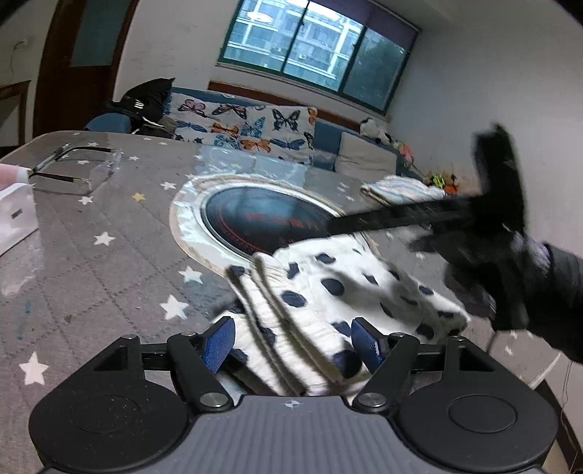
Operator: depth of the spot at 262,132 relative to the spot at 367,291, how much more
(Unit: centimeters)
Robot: The range offset of the spot at 262,132 beyond the spot at 367,291 is 162.0 cm.
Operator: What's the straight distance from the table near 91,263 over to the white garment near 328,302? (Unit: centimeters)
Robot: Between the table near 91,263 and the white garment near 328,302, the distance is 21.6 cm.
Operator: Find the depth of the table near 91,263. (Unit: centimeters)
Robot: The table near 91,263 is at a depth of 20.2 cm.
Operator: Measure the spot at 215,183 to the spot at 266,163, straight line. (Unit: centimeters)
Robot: In the real scene, the spot at 215,183 and the spot at 266,163 are separated by 21.3 cm, point to point.
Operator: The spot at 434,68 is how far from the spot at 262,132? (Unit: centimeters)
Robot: A string stretched from the spot at 262,132 to the spot at 434,68 would measure 204.6 cm.
